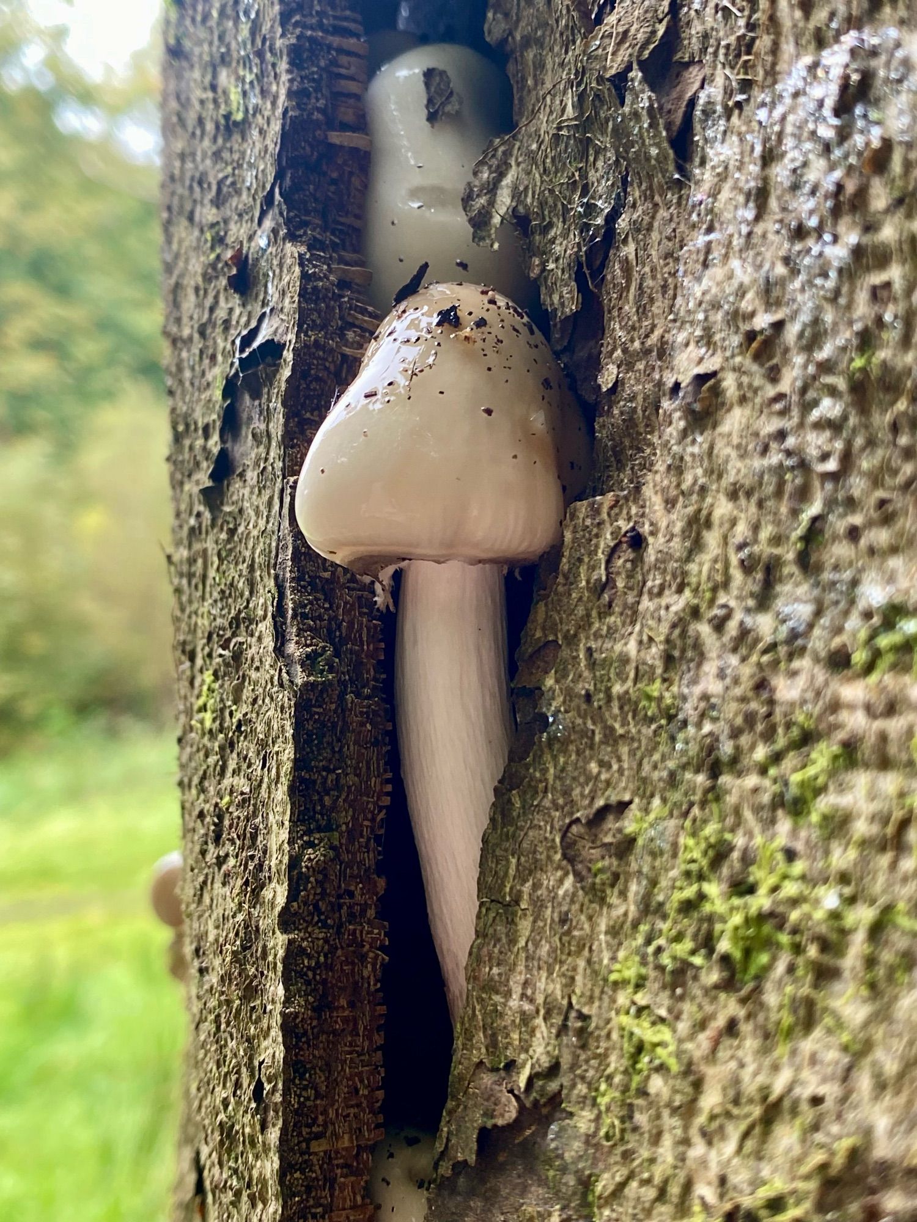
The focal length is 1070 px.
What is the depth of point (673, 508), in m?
0.09
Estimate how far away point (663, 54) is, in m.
0.09
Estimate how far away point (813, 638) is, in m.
0.07
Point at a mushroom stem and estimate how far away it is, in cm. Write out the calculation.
Pixel: (450, 735)
Edges: (453, 559), (453, 1021)
Apparent size = 1021 - 559 = 462 px
Real size ≈ 5.0 cm
Distance from the camera = focal length × real size / apparent size = 1070 × 5.0 / 462 = 11.6 cm
